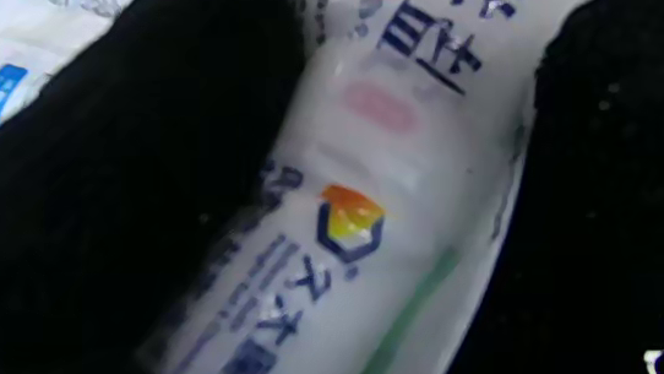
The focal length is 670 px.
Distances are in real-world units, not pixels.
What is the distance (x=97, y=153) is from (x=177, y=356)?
0.074ft

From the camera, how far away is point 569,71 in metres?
0.07

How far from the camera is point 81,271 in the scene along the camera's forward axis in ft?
0.21

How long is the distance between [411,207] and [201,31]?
0.03m

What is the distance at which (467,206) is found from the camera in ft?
0.26

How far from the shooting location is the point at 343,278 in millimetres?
74

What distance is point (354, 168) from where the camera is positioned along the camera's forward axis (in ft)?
0.25

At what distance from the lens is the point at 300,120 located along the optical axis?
0.08m

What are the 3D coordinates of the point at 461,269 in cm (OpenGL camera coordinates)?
(1.5, -0.9, -7.9)

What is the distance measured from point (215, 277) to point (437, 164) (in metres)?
0.03

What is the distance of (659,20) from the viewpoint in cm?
6.9

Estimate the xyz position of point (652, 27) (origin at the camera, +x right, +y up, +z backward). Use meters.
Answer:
(0.033, 0.017, -0.068)

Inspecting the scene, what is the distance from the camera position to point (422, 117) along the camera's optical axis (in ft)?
0.26

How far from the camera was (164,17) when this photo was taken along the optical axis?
7.4cm

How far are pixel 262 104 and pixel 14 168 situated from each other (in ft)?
0.09

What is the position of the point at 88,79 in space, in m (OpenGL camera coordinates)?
(-0.026, 0.011, -0.070)
